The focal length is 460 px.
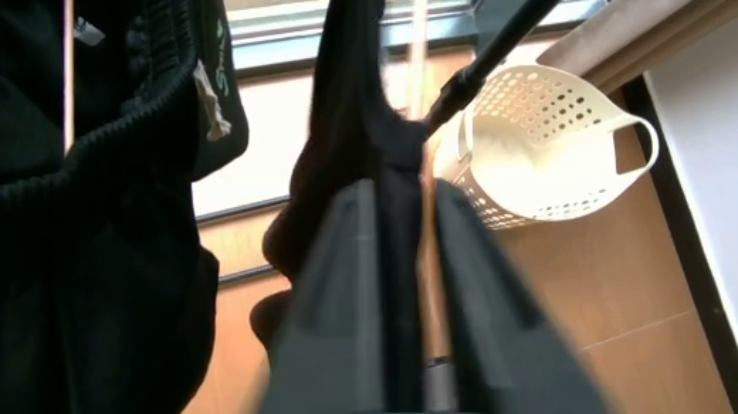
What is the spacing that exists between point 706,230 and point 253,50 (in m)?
1.380

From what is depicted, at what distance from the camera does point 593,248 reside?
4.485ft

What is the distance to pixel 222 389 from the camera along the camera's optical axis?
109.8cm

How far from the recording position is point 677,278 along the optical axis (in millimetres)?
1395

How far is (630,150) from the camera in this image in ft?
4.775

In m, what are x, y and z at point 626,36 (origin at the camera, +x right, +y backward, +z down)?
(0.612, -1.093, -0.407)

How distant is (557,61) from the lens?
4.289 feet

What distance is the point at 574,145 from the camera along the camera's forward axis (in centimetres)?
123.4

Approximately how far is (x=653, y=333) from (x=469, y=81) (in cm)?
127.0

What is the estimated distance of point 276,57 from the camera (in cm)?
126.1

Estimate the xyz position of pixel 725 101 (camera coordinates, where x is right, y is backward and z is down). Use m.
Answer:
(0.939, -1.204, -0.278)

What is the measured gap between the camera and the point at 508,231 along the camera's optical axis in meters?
1.323

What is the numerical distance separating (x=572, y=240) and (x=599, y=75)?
471 mm

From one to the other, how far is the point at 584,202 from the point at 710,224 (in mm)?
496

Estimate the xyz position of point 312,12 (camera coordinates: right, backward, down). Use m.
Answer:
(-0.155, -1.271, -0.538)

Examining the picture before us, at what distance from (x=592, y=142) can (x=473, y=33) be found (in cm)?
49.5

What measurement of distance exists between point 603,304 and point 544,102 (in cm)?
61.5

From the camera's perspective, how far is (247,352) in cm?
112.7
